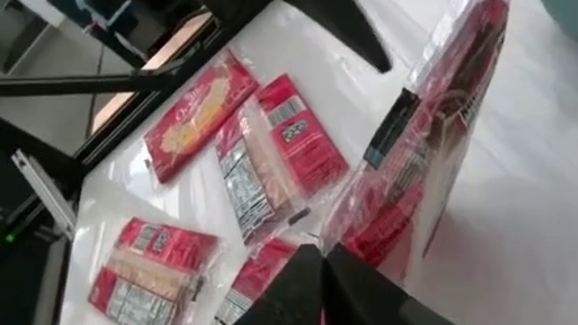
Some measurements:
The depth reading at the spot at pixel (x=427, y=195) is 129 mm.
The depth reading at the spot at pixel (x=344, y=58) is 405 mm.
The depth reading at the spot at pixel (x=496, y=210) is 242 mm.
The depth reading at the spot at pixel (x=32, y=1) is 4387 mm.
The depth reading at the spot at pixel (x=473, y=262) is 234 mm.
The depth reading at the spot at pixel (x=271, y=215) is 338 mm.
